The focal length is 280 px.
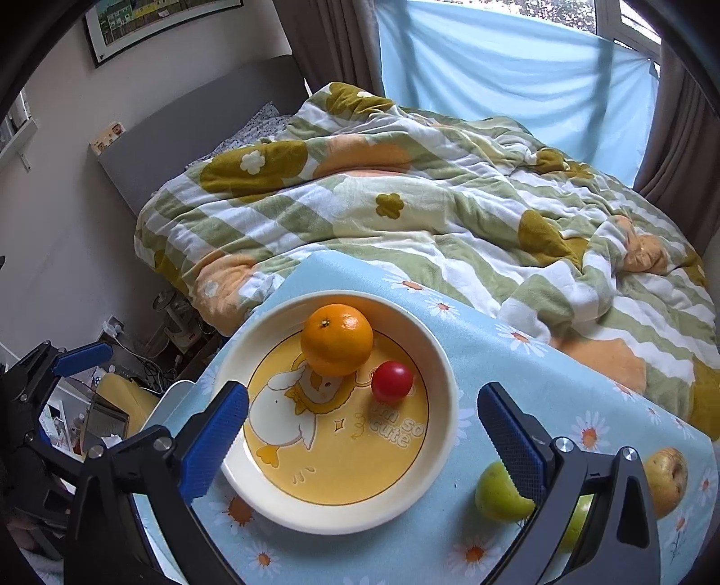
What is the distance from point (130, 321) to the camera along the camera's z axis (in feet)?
3.183

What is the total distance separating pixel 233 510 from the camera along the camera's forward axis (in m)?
0.178

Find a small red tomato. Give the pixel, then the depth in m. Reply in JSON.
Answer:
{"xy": [392, 380], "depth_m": 0.198}

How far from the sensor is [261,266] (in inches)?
24.01

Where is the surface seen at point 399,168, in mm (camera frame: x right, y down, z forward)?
(107, -378, 684)

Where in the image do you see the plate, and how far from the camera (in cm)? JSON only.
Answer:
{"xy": [447, 375], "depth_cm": 18.8}

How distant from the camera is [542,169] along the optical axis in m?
0.674

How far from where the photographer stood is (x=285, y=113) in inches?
43.51

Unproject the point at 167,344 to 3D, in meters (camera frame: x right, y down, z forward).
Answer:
(-0.989, 0.189, 1.159)

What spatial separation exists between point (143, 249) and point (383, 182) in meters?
0.821

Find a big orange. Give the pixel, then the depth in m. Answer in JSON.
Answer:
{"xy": [336, 339], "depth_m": 0.200}

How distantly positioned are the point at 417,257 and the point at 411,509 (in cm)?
40.8

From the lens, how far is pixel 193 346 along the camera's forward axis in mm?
1052

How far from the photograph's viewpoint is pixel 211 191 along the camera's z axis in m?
0.681

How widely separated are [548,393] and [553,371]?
2.3 cm

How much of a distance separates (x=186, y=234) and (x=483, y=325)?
770 millimetres

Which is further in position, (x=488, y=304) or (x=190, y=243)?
(x=190, y=243)

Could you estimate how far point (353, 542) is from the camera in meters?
0.157

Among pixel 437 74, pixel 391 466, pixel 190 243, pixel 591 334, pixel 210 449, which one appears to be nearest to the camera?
pixel 210 449

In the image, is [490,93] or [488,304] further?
[490,93]
